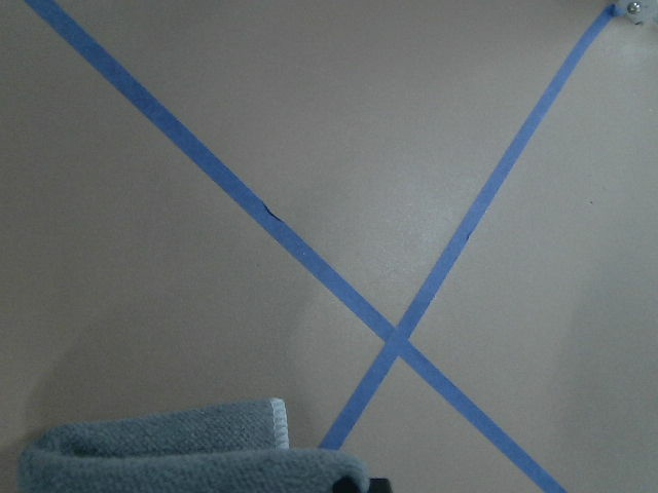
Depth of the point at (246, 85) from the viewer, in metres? About 0.250 m.
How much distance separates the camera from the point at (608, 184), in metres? Its depth is about 0.359 m.
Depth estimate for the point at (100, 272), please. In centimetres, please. That's 20.5 cm.
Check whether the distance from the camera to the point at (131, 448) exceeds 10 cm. yes
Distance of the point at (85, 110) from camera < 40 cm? yes
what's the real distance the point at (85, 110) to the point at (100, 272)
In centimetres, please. Close to 7.4 cm.
